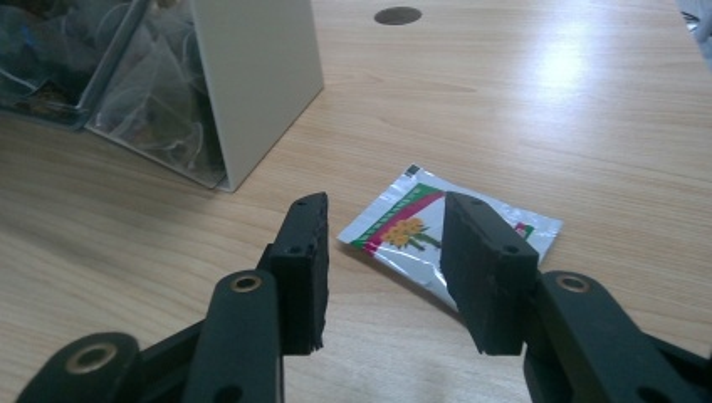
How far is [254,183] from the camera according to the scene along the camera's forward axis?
22.4cm

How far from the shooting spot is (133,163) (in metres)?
0.250

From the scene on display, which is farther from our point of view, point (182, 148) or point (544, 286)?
point (182, 148)

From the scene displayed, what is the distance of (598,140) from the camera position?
0.220 meters

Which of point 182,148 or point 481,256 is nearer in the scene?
point 481,256

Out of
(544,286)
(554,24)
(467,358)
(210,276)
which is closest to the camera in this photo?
(544,286)

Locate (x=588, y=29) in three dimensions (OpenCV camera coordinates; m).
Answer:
(0.206, -0.152, 0.320)

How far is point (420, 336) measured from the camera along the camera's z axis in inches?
5.94

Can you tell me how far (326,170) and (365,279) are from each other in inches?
3.17

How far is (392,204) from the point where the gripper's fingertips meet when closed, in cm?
8.2

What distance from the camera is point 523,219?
0.180 m

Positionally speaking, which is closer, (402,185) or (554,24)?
(402,185)

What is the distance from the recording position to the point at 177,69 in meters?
0.178

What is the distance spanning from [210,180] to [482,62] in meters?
0.230

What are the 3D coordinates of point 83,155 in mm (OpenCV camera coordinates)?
(-197, -33, 263)

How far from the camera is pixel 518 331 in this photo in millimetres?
73

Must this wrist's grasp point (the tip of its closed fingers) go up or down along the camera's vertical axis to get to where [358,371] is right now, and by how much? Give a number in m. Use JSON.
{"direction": "down", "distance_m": 0.061}

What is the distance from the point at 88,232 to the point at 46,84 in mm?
81

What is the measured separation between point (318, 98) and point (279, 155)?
0.231 ft

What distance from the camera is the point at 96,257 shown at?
0.196 m

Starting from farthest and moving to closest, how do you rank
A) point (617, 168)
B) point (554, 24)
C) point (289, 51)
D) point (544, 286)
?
point (554, 24) > point (289, 51) > point (617, 168) > point (544, 286)

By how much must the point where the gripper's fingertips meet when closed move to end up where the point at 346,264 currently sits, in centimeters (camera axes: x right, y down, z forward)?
(-1.3, 2.4, 6.6)

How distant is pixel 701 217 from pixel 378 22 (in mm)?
314

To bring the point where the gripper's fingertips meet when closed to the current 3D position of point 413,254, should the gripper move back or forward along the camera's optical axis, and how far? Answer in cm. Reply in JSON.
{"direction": "forward", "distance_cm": 5.2}

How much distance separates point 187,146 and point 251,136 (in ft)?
0.134

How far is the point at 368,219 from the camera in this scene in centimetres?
18.6

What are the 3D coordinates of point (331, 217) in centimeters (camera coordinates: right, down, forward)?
(-1.3, 0.9, 19.9)
